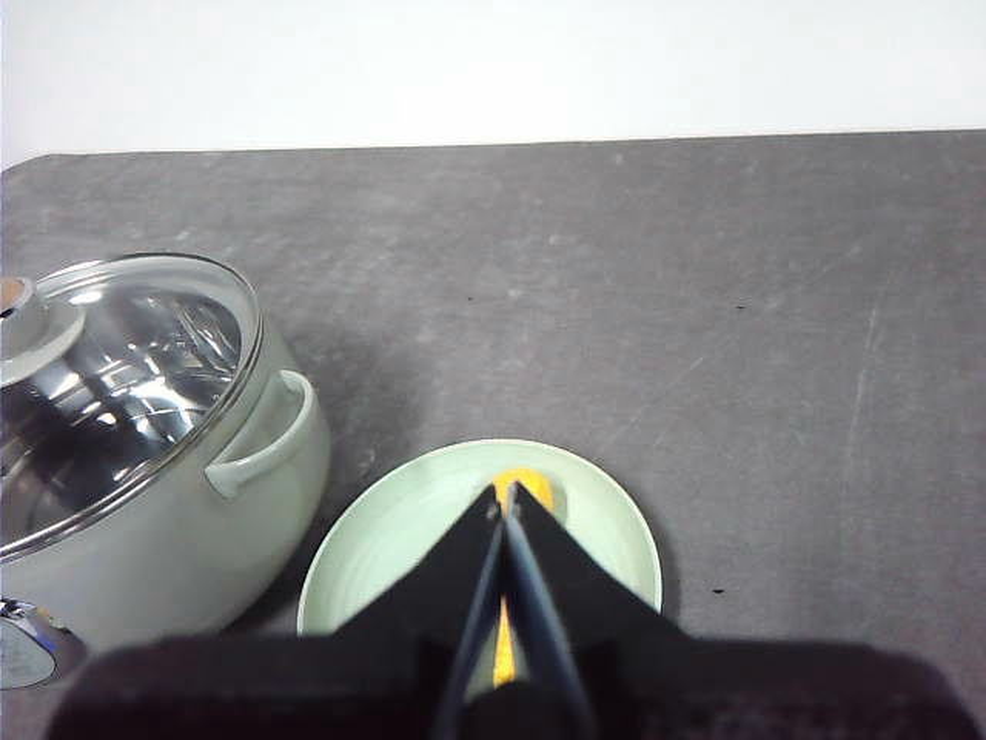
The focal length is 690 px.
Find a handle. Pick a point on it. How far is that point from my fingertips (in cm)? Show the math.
Where the fingertips would meet: pixel (504, 502), depth ≈ 13.4 cm
Handle: pixel (227, 477), depth ≈ 34.3 cm
Ahead = object depth − fingertip depth = 34.3 − 13.4 = 20.9 cm
Right of the fingertips ≈ -13.7 cm
Down from the fingertips ≈ 2.8 cm
Total distance = √(ahead² + right² + down²) = √(20.9² + (-13.7)² + 2.8²) = 25.1 cm
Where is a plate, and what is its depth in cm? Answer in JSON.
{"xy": [402, 515], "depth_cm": 43.7}
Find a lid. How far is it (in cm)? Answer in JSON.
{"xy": [128, 350], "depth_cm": 47.5}
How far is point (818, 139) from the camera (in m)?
0.699
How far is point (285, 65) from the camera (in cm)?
81.4
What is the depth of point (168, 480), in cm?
32.7
